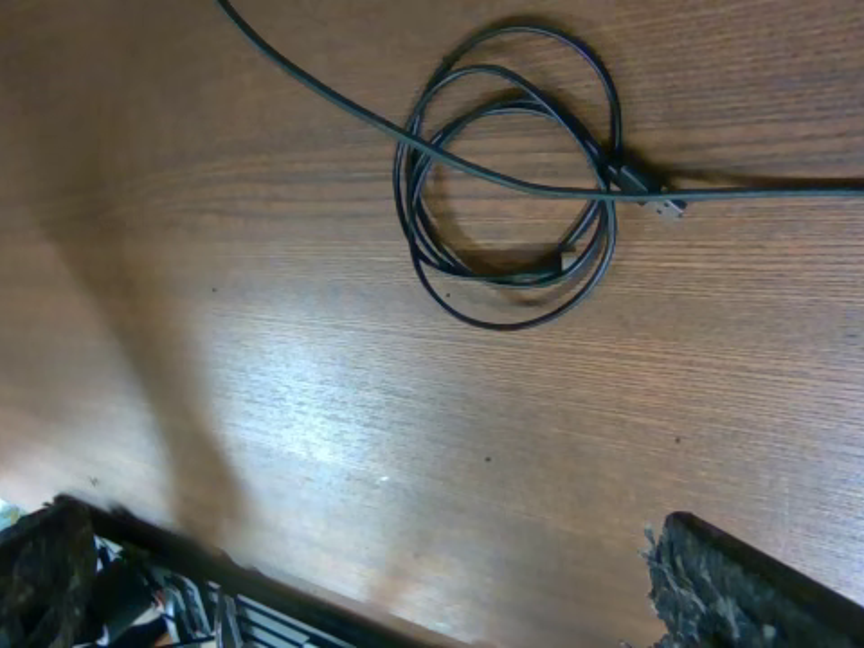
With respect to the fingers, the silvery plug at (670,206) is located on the right.
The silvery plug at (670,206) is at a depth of 0.235 m.
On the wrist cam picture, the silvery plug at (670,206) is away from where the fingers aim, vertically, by 0.017 m up.
